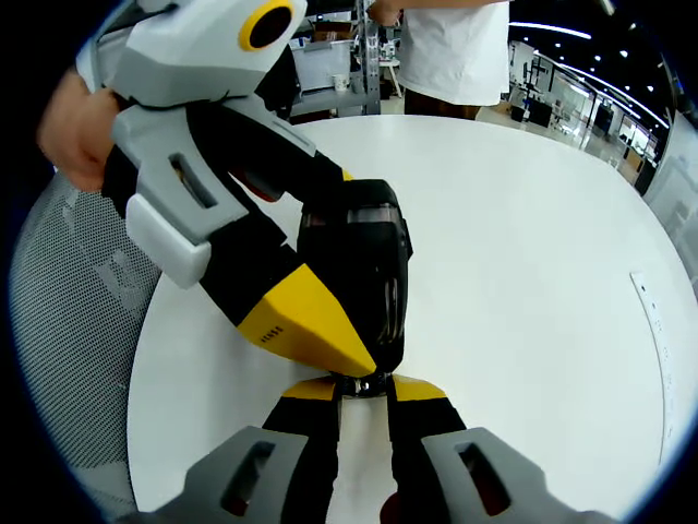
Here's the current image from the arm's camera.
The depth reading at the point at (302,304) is 66 millimeters.
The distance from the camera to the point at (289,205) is 233 millimeters.
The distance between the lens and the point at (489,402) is 109 millimeters.
